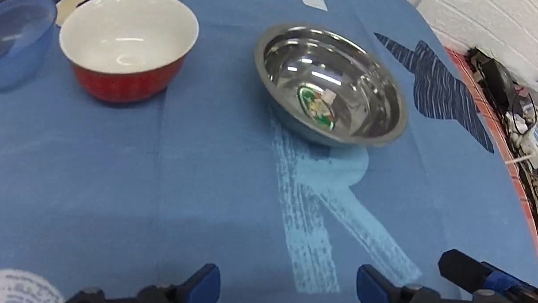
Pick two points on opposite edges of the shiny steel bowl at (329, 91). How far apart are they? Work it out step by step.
Actual size: about 14.1 cm
Edges: (256, 45), (400, 135)
Size in the image = sqrt((400 - 256)^2 + (135 - 45)^2) = 170 px
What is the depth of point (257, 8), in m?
0.364
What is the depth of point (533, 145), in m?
0.648
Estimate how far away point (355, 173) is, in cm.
28.8
